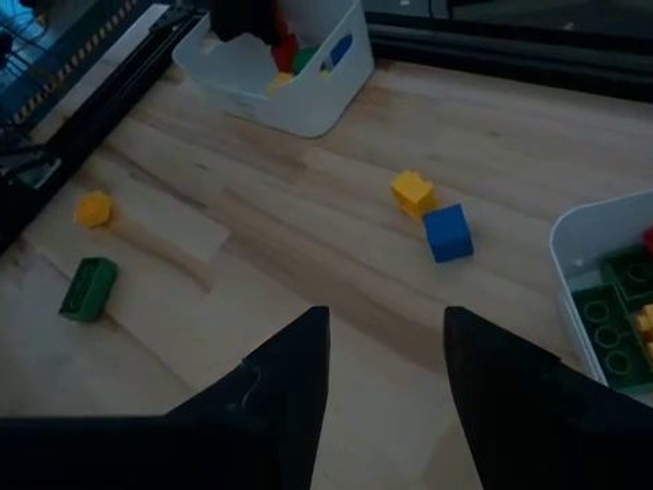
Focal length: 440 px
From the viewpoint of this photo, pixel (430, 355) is 31 cm away.
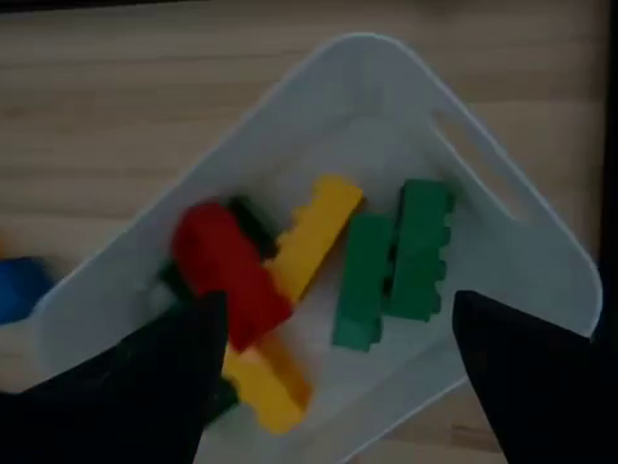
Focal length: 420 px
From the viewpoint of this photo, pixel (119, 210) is 25 cm away.
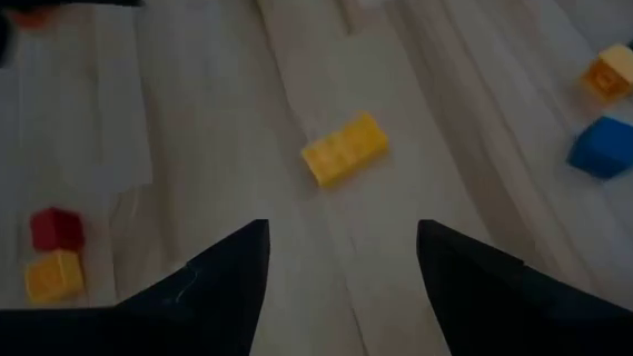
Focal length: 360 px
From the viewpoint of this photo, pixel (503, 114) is 29 cm away.
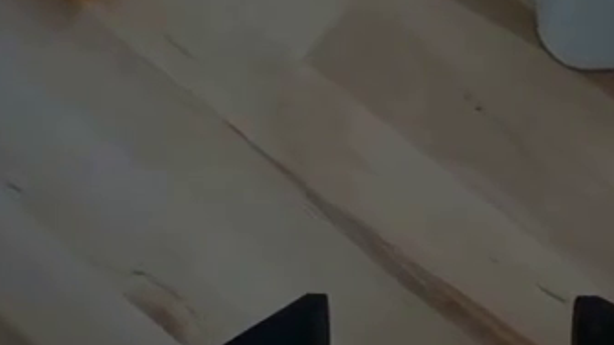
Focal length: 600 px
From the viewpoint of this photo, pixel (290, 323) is 9 cm away.
